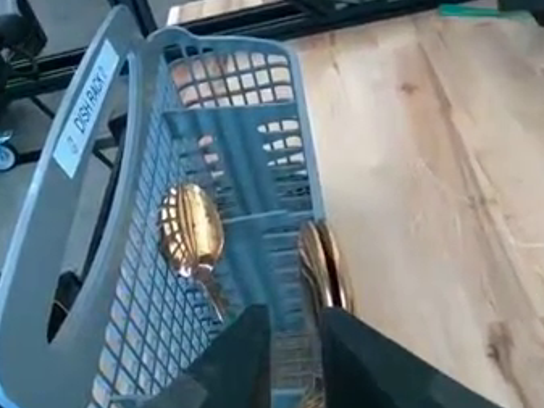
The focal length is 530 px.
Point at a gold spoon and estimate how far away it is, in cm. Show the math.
Pixel: (189, 215)
Edge pixels: (163, 254), (221, 251)
Apparent span = √((221 − 163)² + (254 − 251)²) = 58 px
True span ≈ 3.0 cm
Depth = focal length × true span / apparent span = 530 × 3.0 / 58 = 27.4 cm
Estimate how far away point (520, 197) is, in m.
0.38
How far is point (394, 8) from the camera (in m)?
0.60
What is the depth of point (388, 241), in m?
0.39
